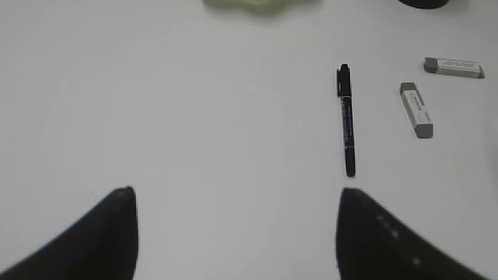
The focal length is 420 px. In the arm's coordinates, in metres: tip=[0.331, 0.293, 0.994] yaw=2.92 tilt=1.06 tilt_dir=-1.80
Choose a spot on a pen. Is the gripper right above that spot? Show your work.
Pen: at (343, 73)
Where the gripper would land: below the picture
Gap right in the picture ≈ 0.129 m
Gap up in the picture ≈ 0.277 m
Picture right, in the arm's axes = (cos(yaw), sin(yaw)) = (cos(2.92), sin(2.92)) = (-0.976, 0.220)
Picture up, in the arm's axes = (-sin(yaw), cos(yaw)) = (-0.220, -0.976)
Move = gap right * picture right + gap up * picture up = 0.129 * (-0.976, 0.220) + 0.277 * (-0.220, -0.976) = (-0.187, -0.242) m
New position = tip + move = (0.331, 0.293) + (-0.187, -0.242) = (0.144, 0.051) m
Length of the move = sqrt((-0.187)^2 + (-0.242)^2) = 0.306 m
Lined up (within 0.02 m)? 0.306 >= 0.02, so no
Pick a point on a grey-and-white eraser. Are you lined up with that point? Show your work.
Grey-and-white eraser: at (411, 99)
Where the gripper would land: below the picture
Gap right in the picture ≈ 0.193 m
Gap up in the picture ≈ 0.239 m
Picture right, in the arm's axes = (cos(yaw), sin(yaw)) = (cos(2.92), sin(2.92)) = (-0.976, 0.220)
Picture up, in the arm's axes = (-sin(yaw), cos(yaw)) = (-0.220, -0.976)
Move = gap right * picture right + gap up * picture up = 0.193 * (-0.976, 0.220) + 0.239 * (-0.220, -0.976) = (-0.241, -0.191) m
New position = tip + move = (0.331, 0.293) + (-0.241, -0.191) = (0.090, 0.102) m
Length of the move = sqrt((-0.241)^2 + (-0.191)^2) = 0.308 m
Lined up (within 0.02 m)? 0.308 >= 0.02, so no
